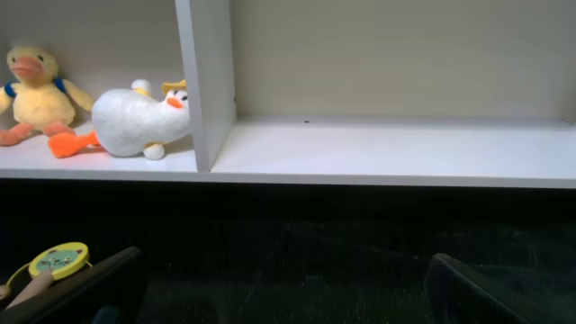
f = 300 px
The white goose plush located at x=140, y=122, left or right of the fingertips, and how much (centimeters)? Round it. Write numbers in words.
sixteen centimetres to the left

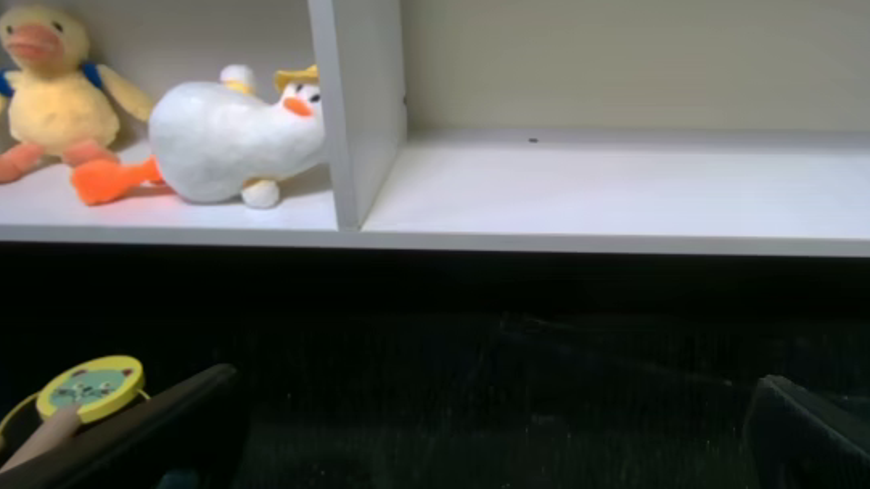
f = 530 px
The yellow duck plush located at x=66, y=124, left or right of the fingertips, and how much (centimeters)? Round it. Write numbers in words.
thirty-two centimetres to the left

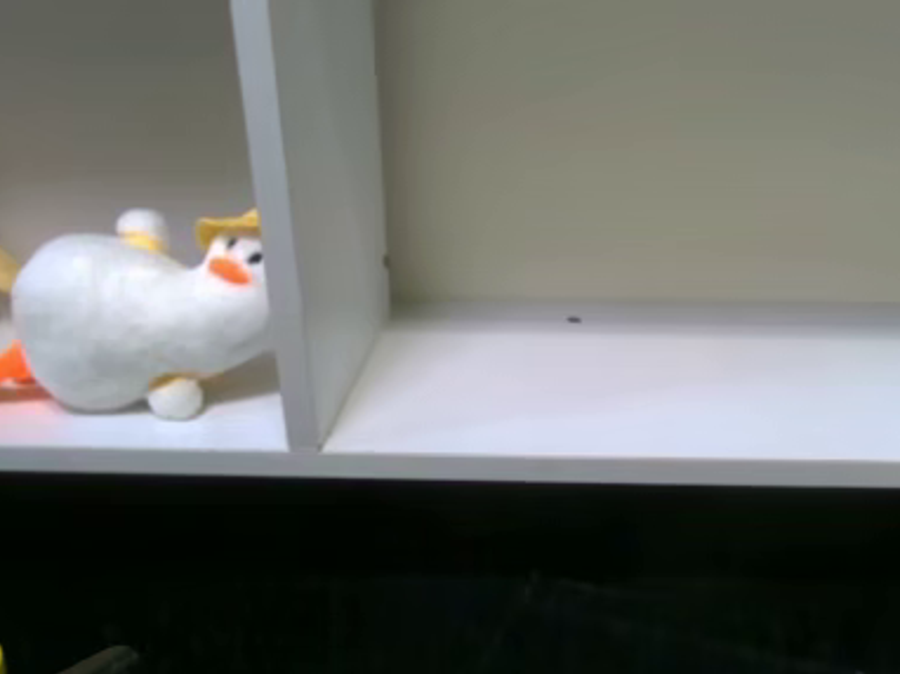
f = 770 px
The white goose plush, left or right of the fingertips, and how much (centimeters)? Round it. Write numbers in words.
sixteen centimetres to the left

